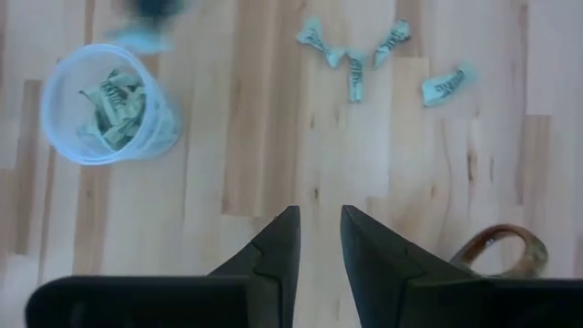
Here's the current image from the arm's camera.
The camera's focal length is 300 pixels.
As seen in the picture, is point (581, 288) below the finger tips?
yes

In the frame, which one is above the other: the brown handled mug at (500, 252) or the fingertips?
the fingertips

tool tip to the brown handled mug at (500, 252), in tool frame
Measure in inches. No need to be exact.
right by 8 in; down by 5 in; forward by 6 in

